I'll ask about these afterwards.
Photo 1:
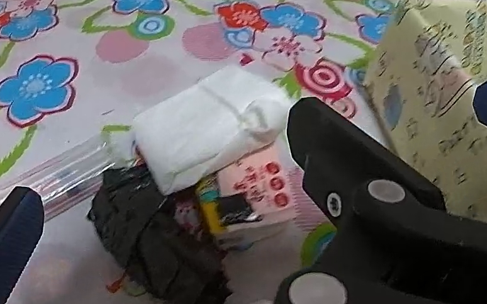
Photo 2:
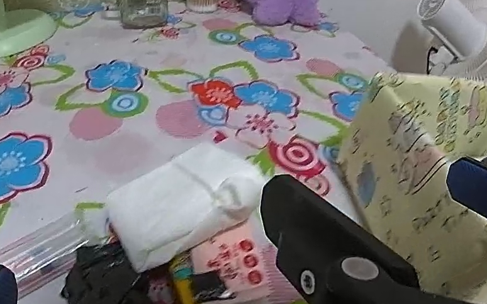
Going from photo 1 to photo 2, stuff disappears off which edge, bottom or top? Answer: Bottom.
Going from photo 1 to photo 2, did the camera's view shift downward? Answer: No.
